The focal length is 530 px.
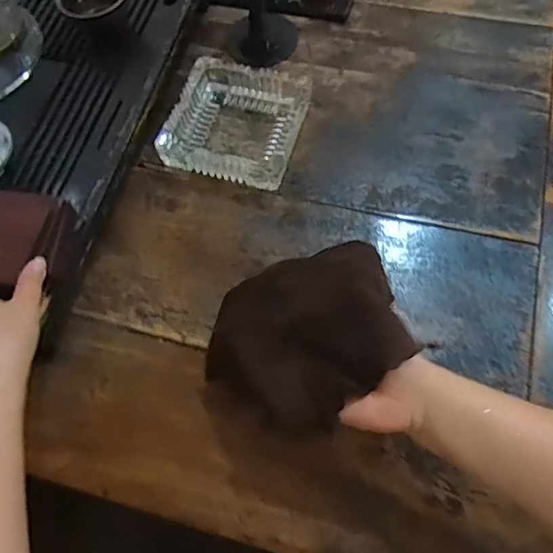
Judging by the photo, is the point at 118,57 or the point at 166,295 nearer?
the point at 166,295

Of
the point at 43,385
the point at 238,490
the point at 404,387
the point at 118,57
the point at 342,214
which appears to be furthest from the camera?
the point at 118,57

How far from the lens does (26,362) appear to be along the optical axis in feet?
1.307

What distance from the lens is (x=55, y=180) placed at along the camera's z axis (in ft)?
1.991

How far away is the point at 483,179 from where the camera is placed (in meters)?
0.608

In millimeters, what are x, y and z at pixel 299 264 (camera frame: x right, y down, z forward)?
(19, -10, 441)

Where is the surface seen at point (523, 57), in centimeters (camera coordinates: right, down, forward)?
(31.6, -28.0, 67.8)

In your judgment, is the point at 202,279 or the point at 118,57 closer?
the point at 202,279

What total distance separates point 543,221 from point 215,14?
1.708 ft

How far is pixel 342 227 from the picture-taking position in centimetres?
59.6

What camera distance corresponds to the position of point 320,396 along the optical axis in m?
0.405

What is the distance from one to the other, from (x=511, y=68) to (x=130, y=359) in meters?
0.584

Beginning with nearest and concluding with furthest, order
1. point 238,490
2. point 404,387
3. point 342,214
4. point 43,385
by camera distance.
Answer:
1. point 404,387
2. point 238,490
3. point 43,385
4. point 342,214

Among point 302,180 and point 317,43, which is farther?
point 317,43

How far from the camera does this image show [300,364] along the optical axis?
0.414 m

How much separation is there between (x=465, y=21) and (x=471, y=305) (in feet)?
1.355

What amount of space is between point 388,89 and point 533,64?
18.8 cm

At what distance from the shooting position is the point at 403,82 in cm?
67.2

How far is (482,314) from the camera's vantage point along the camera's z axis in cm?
54.3

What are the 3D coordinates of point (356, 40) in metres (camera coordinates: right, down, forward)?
(0.109, -0.320, 0.718)

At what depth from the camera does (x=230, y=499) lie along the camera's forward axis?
477 mm

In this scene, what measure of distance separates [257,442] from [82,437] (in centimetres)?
17.3

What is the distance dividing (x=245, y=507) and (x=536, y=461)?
0.829ft
